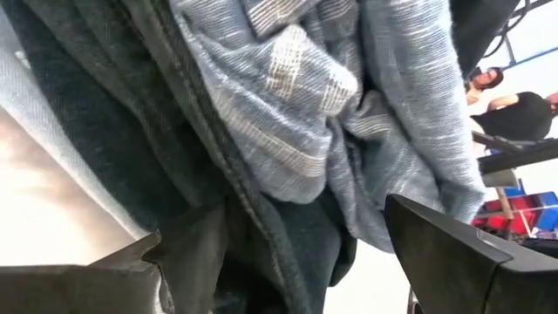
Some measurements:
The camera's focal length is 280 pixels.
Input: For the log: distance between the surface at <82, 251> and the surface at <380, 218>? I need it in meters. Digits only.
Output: 0.154
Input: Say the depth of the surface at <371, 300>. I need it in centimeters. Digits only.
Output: 38.1
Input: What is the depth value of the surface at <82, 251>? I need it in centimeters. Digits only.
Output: 14.7
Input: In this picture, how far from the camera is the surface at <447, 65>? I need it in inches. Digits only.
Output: 3.9
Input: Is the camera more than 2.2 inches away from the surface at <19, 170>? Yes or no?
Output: Yes.
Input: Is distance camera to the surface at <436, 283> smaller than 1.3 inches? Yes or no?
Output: No.
